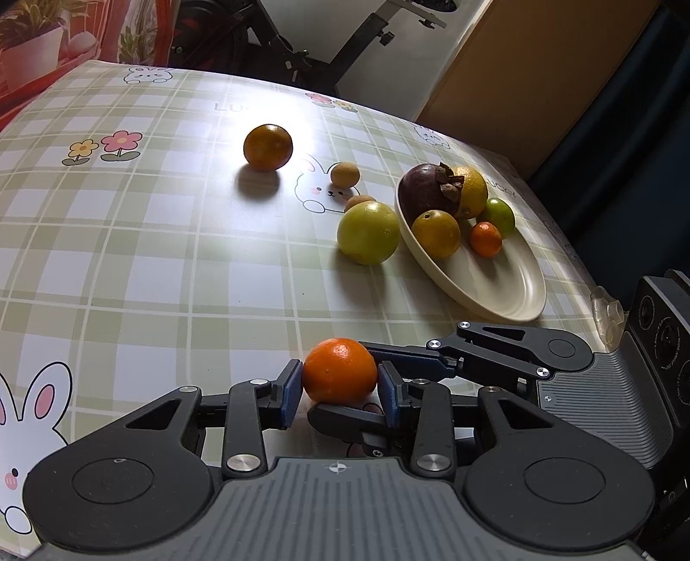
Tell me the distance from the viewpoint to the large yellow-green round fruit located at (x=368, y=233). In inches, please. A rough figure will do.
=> I'd say 9 inches.
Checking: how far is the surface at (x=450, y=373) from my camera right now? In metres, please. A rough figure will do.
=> It's roughly 0.16 metres from the lens.
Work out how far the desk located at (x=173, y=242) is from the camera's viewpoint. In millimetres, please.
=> The depth is 193 millimetres.
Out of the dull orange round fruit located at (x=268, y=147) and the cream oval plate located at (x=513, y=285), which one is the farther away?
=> It would be the cream oval plate.
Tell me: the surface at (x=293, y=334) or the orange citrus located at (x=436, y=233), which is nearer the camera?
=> Looks like the surface at (x=293, y=334).
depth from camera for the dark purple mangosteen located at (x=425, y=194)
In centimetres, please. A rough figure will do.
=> I'd estimate 27 centimetres.
